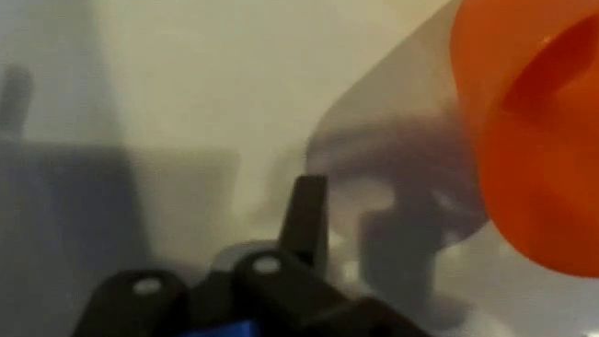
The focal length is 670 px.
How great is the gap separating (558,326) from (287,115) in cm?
15.3

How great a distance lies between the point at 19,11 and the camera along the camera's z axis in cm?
22.8

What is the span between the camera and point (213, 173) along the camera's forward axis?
25.6 centimetres

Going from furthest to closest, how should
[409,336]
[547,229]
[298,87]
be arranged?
1. [298,87]
2. [547,229]
3. [409,336]

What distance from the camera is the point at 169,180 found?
0.258 metres

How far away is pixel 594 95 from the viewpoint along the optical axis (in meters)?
0.208

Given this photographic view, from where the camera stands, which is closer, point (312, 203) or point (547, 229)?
point (312, 203)

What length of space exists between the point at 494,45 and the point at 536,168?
0.052 metres

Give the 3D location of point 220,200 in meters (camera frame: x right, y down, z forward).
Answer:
(-0.029, 0.012, 0.261)

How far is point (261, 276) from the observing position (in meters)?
0.115

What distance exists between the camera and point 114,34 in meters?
0.230

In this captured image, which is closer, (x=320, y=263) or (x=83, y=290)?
(x=320, y=263)

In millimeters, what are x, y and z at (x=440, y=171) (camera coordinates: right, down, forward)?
(54, 1, 252)

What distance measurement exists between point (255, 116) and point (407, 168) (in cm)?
6.0

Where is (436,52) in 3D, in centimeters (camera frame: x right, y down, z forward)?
(4.8, -4.0, 22.8)

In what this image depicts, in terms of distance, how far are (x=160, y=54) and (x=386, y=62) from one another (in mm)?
77

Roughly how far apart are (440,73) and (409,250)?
0.077 metres

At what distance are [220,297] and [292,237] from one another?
19mm

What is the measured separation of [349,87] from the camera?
0.236 meters

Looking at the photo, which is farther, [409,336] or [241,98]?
[241,98]

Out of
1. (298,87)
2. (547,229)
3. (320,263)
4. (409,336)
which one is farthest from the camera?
(298,87)

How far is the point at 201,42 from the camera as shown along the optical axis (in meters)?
0.231

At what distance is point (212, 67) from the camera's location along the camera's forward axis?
235 millimetres
